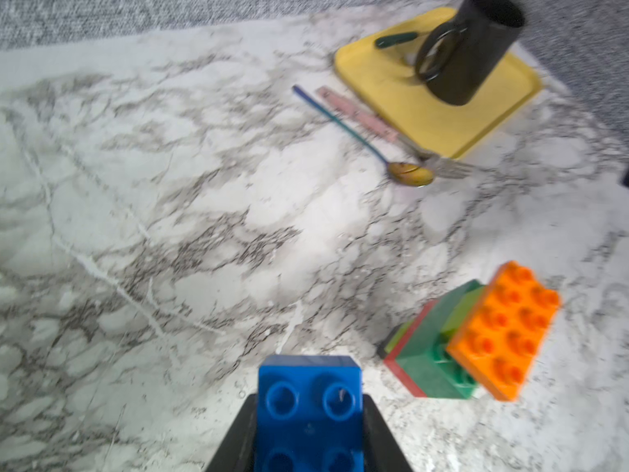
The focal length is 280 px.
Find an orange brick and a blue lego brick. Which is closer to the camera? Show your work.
Orange brick: at (496, 341), depth: about 12.8 cm
Blue lego brick: at (307, 447), depth: about 7.4 cm
Comparison: 7.4 < 12.8
Answer: blue lego brick
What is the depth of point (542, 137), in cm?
39.4
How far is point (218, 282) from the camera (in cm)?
23.5
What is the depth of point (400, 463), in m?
0.061
